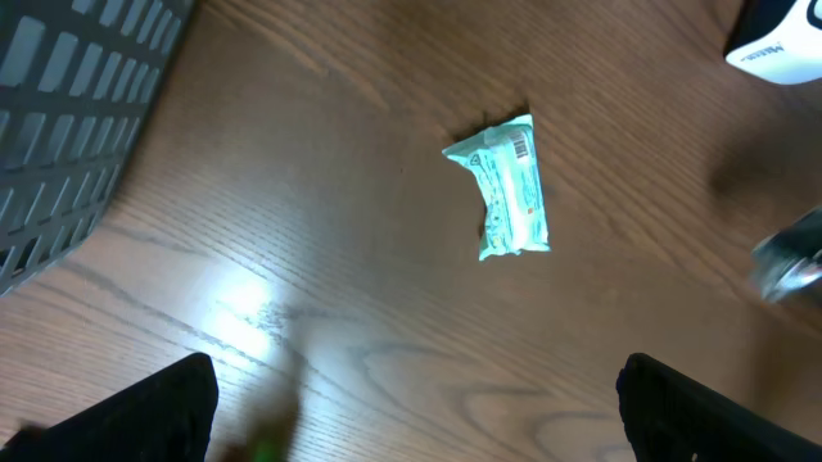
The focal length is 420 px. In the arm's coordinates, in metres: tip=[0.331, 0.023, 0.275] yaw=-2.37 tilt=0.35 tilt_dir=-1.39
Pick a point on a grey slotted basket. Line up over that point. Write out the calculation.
Grey slotted basket: pixel (86, 49)
Going straight down, the gripper lands at: (349, 215)
Offset right in the image: about -0.127 m
Offset up in the image: about 0.099 m
Image right, in the arm's axes = (cos(yaw), sin(yaw)) = (cos(-2.37), sin(-2.37)) = (-0.717, -0.697)
Image up, in the arm's axes = (-sin(yaw), cos(yaw)) = (0.697, -0.717)
Move = offset right * image right + offset up * image up = -0.127 * (-0.717, -0.697) + 0.099 * (0.697, -0.717) = (0.160, 0.018) m
Goal = tip + move = (0.331, 0.023) + (0.160, 0.018) = (0.491, 0.041) m
Length of the move = sqrt(0.160^2 + 0.018^2) = 0.161 m
Lined up before the move (within 0.02 m)? 0.161 >= 0.02, so no
